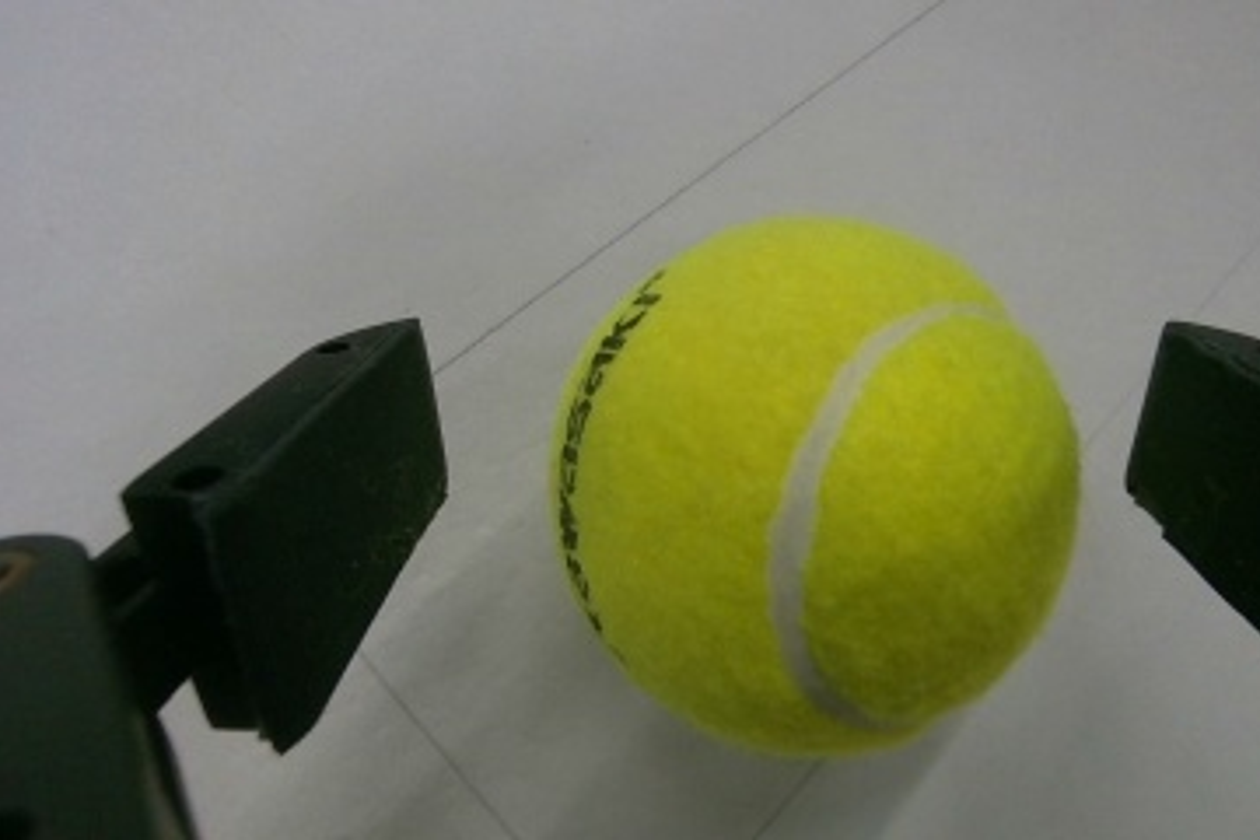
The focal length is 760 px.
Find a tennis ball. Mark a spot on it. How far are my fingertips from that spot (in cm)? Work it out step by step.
Where the fingertips would meet: at (772, 387), depth ≈ 10.8 cm
Tennis ball: at (817, 442), depth ≈ 7.0 cm
Forward = object depth - fingertip depth = 7.0 - 10.8 = -3.8 cm
Right of the fingertips ≈ 0.3 cm
Down from the fingertips ≈ 0.7 cm
Total distance = sqrt(forward^2 + right^2 + down^2) = sqrt((-3.8)^2 + 0.3^2 + 0.7^2) = 3.9 cm
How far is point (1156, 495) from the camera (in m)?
0.089
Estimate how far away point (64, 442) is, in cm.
12.2
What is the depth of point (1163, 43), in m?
0.189
